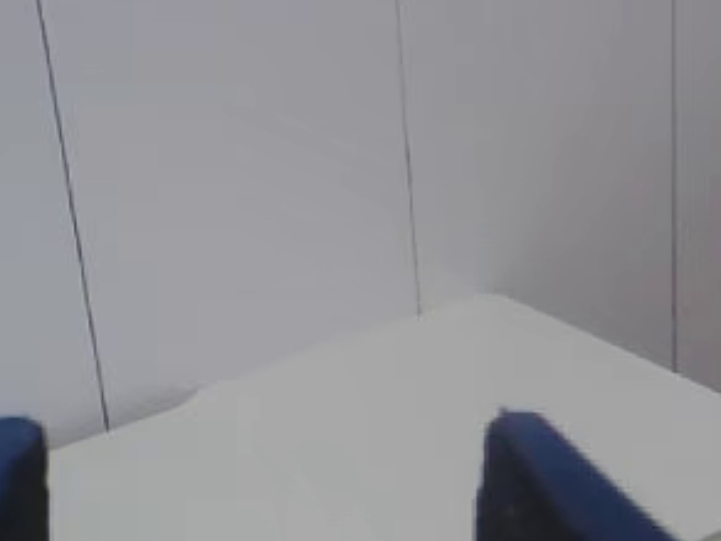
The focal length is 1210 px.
Prompt: please estimate depth for the spot at pixel (x=579, y=134)
I need it in m.
Response: about 1.51 meters

Prompt: please estimate depth for the spot at pixel (x=549, y=109)
I need it in m.
Response: about 1.47 meters

Prompt: please estimate depth for the spot at pixel (x=613, y=107)
I need it in m.
Response: about 1.53 meters

Prompt: please estimate depth for the spot at pixel (x=411, y=28)
I need it in m.
Response: about 1.33 meters

Prompt: please estimate depth for the spot at pixel (x=413, y=458)
I need it in m.
Response: about 1.17 meters

Prompt: please estimate depth for the spot at pixel (x=114, y=50)
I need it in m.
Response: about 1.15 meters

